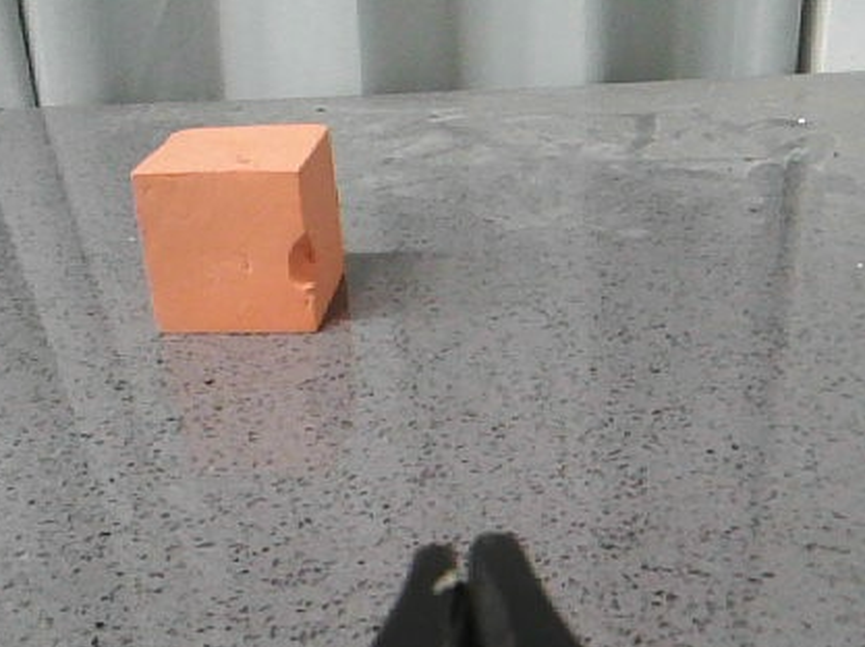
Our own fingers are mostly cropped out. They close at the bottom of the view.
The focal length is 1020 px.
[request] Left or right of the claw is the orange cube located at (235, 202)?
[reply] I'm going with left.
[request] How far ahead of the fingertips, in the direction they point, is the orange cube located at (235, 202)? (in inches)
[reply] 9.8 in ahead.
